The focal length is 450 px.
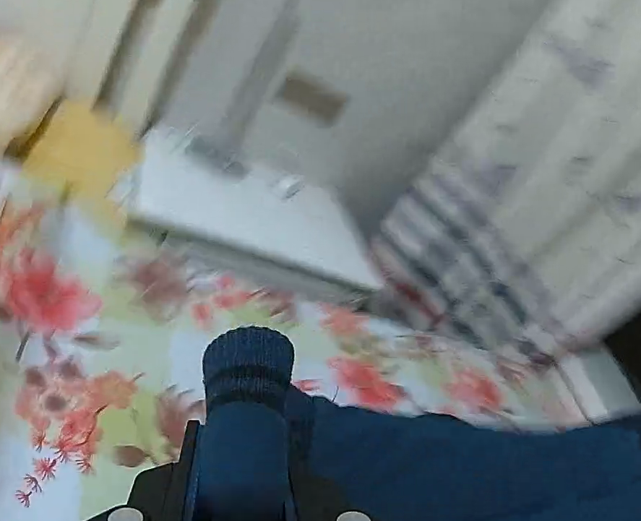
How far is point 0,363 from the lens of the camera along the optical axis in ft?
0.68

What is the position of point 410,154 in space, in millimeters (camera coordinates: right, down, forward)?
(261, -302, 1238)

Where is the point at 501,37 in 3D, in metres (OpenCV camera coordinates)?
(0.528, -0.627, 1.067)

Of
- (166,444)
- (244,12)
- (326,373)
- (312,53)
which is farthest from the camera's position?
(312,53)

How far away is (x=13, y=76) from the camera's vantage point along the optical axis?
631 millimetres

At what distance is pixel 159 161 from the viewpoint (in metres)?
0.85

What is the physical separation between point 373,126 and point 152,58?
0.59 metres

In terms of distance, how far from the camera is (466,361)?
1.883ft

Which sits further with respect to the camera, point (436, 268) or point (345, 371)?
point (436, 268)

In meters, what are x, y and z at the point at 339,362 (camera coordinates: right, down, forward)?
(0.019, 0.094, 0.410)

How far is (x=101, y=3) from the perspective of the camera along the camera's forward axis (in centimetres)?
74.2

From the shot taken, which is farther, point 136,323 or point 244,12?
point 244,12

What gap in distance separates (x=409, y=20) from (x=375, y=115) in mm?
277

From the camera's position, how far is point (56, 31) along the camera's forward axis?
0.74m

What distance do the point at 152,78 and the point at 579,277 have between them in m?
0.92

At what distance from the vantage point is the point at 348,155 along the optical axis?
119.1 cm

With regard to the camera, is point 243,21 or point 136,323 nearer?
point 136,323

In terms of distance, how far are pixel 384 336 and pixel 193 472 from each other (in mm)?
422

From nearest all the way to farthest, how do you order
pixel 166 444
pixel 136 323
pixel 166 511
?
pixel 166 511 → pixel 166 444 → pixel 136 323

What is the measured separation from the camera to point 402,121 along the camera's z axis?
3.838ft

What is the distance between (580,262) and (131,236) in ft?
2.52

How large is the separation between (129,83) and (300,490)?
98.5cm

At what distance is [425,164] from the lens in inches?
49.99
